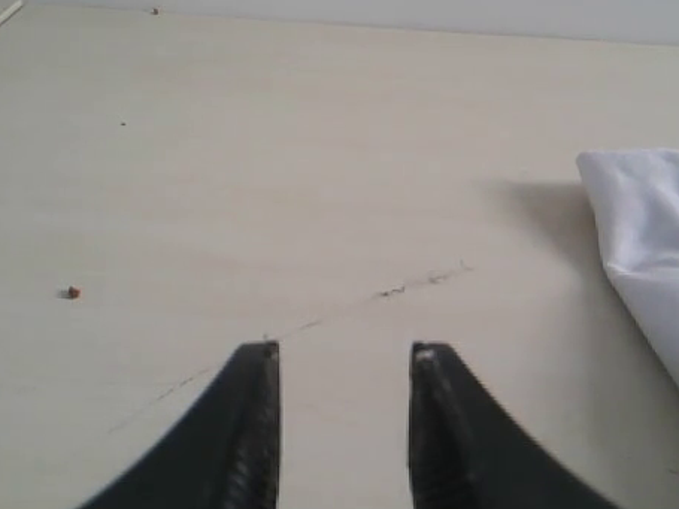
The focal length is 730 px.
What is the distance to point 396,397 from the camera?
336 millimetres

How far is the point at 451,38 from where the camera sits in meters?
0.65

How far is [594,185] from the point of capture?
42.8cm

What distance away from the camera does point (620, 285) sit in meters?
0.39

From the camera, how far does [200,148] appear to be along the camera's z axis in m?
0.49

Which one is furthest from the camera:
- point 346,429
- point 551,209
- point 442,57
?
point 442,57

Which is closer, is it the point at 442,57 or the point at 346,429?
the point at 346,429

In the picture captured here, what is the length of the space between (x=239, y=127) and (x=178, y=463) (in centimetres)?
44.9

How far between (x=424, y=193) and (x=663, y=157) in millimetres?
140

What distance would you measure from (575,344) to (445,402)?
28.6 cm

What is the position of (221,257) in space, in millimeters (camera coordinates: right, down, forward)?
(-65, 2, 406)

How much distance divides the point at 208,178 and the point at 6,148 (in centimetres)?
13.7

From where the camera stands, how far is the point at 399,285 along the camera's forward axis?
1.290 ft

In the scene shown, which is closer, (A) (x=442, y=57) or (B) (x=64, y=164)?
(B) (x=64, y=164)

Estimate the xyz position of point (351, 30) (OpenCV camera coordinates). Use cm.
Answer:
(1.1, -20.3, 65.3)

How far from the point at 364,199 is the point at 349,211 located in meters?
0.02

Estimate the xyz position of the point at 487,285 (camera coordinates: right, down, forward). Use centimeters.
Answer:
(7.9, 1.7, 39.4)

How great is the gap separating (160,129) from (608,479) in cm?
35.6

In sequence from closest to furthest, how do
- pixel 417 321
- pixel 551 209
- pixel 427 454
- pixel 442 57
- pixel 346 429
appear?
pixel 427 454, pixel 346 429, pixel 417 321, pixel 551 209, pixel 442 57

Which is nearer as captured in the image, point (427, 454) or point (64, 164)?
point (427, 454)

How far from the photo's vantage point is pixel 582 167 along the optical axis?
0.44 m

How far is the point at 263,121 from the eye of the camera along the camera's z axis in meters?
0.52

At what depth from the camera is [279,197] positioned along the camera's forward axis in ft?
1.48
